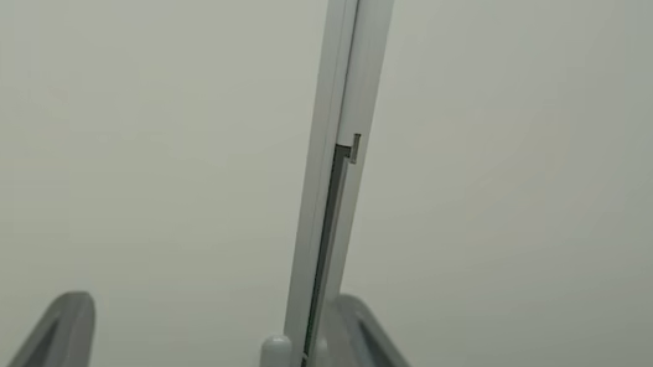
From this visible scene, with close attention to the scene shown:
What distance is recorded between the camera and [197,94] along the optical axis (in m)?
0.666

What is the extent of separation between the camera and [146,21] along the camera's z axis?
63.8 cm

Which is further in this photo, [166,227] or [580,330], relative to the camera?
[580,330]

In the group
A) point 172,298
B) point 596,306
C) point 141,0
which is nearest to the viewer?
point 141,0

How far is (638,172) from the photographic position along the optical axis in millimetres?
801

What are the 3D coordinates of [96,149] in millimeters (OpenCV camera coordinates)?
(-254, -39, 652)

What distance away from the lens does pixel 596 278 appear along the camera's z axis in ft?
2.719

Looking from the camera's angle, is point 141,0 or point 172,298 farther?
point 172,298

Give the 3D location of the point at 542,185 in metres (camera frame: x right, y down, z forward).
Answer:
(0.254, 0.006, 0.781)

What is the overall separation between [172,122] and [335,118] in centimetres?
18.3

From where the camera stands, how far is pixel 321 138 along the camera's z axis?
712mm

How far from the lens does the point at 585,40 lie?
0.747 meters

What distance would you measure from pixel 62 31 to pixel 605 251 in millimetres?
698

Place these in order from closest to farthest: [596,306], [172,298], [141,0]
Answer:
[141,0] → [172,298] → [596,306]

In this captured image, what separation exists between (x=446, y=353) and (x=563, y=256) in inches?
7.47

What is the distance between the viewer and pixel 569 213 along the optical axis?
79.7cm

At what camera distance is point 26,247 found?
658 millimetres

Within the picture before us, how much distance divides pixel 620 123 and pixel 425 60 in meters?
0.251

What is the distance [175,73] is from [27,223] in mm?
240

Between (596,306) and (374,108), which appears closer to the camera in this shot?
(374,108)

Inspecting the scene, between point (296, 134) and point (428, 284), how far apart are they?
25.7 cm

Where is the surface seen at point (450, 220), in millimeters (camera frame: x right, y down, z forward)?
(147, 47, 767)

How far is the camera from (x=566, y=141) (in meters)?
0.772
